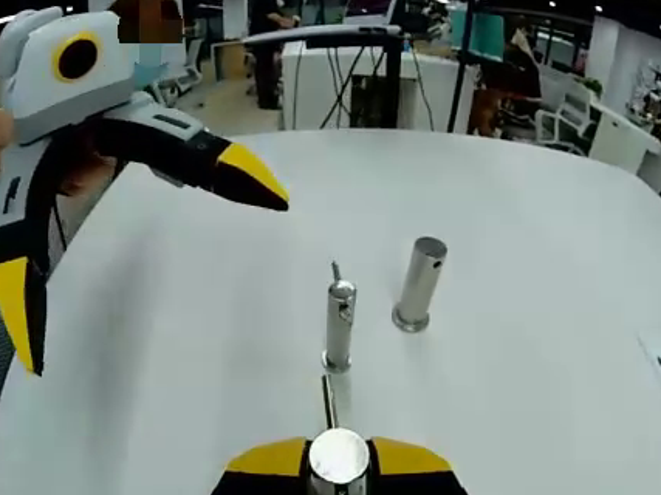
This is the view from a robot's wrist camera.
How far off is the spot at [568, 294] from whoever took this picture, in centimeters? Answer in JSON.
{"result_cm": 24.3}

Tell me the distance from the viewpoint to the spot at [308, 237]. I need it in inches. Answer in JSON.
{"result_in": 11.4}

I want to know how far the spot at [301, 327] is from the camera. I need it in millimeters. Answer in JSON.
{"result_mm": 213}

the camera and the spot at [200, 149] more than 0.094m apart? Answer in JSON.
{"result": true}

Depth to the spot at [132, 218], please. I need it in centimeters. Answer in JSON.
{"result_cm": 32.1}

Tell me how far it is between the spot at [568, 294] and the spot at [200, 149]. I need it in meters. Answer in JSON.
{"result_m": 0.315}

